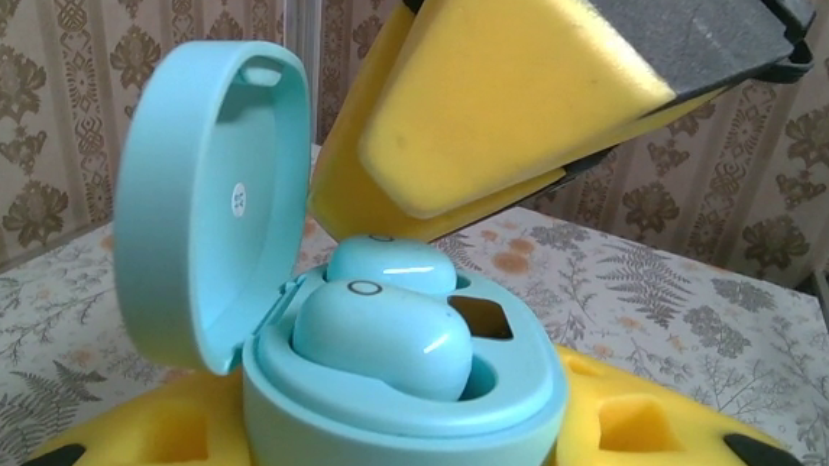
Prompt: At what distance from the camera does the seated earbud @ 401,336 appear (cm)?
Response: It's about 5.7 cm away.

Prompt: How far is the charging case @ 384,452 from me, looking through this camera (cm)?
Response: About 5.1 cm from the camera.

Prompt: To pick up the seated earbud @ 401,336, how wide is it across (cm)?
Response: Looks like 1.0 cm.

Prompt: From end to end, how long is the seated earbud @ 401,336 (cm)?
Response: I'd say 1.9 cm.

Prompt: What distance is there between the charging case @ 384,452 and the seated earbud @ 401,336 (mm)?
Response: They're about 11 mm apart.

